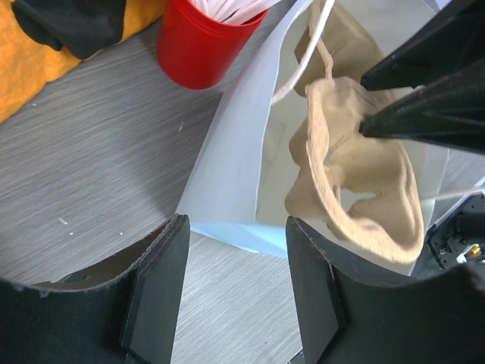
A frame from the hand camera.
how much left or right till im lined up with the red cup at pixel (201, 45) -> 4.2 centimeters to the left, more or less.
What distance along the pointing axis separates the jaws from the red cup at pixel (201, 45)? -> 24.9 centimeters from the fingertips.
